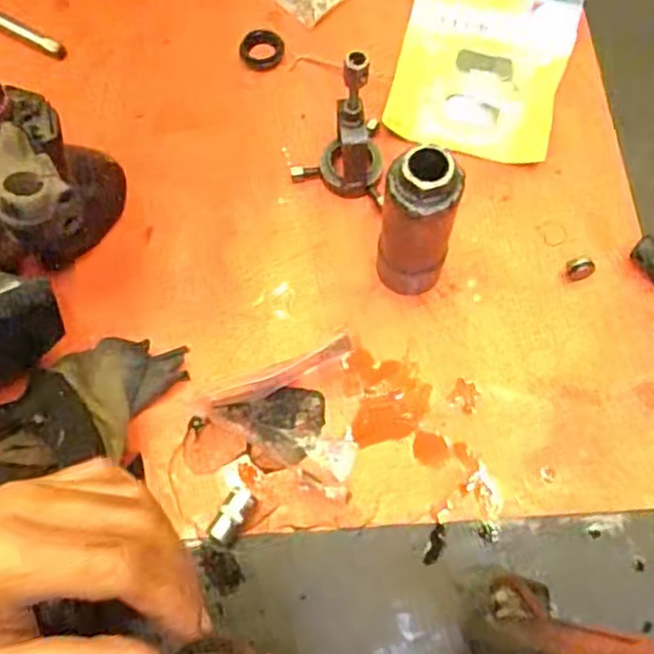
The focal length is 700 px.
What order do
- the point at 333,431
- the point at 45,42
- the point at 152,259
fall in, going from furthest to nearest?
the point at 45,42
the point at 152,259
the point at 333,431

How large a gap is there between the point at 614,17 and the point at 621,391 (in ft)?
1.310

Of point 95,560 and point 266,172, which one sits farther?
point 266,172

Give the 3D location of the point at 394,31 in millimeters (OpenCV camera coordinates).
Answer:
(63, -278, 651)

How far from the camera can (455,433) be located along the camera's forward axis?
53.1cm

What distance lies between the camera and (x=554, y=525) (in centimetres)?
50.5

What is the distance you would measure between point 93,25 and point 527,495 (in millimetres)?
588

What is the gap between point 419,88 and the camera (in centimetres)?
63.9

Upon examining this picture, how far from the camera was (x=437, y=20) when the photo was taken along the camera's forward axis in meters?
0.657

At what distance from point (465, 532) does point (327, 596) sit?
10.9cm

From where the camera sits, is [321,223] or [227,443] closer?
[227,443]

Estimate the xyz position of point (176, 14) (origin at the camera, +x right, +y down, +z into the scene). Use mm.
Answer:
(-146, -304, 671)

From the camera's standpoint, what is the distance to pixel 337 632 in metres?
0.485

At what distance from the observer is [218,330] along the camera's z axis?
56.3 centimetres

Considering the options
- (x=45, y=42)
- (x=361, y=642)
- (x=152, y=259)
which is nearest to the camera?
(x=361, y=642)

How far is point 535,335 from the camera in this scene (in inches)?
21.83

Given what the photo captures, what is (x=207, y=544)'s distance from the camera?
500 millimetres

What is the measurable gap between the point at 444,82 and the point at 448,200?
9.68 inches

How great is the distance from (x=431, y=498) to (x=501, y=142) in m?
0.321

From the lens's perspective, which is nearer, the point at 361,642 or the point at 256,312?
the point at 361,642

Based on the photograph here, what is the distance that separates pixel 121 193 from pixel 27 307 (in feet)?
0.602

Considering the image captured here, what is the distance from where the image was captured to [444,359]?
0.550m

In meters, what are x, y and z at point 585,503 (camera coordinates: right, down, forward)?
(0.188, 0.128, 0.509)
